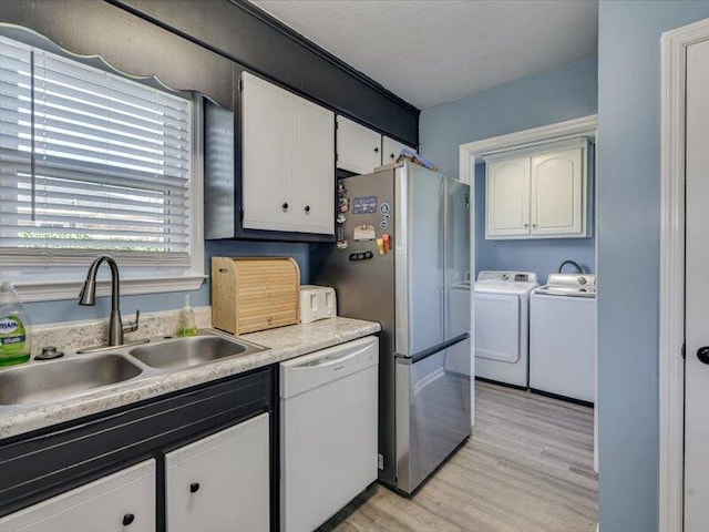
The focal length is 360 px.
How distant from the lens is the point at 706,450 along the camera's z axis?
50.3 inches

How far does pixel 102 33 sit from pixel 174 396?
4.53 ft

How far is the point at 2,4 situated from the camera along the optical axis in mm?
1164

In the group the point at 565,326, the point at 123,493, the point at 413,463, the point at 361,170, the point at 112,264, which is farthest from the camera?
the point at 565,326

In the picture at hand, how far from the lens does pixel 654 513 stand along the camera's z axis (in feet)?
4.49

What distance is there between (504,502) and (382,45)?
267cm

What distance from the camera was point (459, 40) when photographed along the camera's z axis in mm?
2096

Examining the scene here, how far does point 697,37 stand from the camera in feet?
4.16

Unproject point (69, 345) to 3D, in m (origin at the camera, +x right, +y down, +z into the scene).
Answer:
(-1.16, 0.32, 1.44)

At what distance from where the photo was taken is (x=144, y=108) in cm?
171

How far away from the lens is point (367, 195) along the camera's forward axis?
206 cm

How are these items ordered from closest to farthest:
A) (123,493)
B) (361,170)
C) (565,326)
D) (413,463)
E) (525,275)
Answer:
(123,493), (413,463), (361,170), (565,326), (525,275)

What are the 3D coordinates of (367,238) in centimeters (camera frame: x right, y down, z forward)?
(7, -16, 205)

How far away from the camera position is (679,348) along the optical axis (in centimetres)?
130

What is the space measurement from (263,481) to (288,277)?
959mm

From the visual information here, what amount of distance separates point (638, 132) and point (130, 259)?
7.31 feet

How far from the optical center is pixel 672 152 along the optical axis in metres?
1.31

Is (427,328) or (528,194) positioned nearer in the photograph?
(427,328)

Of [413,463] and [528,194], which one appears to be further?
[528,194]

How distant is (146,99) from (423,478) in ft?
8.10

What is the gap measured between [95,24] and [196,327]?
4.36ft

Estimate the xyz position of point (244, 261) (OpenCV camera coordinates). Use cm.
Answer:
(-56, -3, 180)

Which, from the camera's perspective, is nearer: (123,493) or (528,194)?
(123,493)
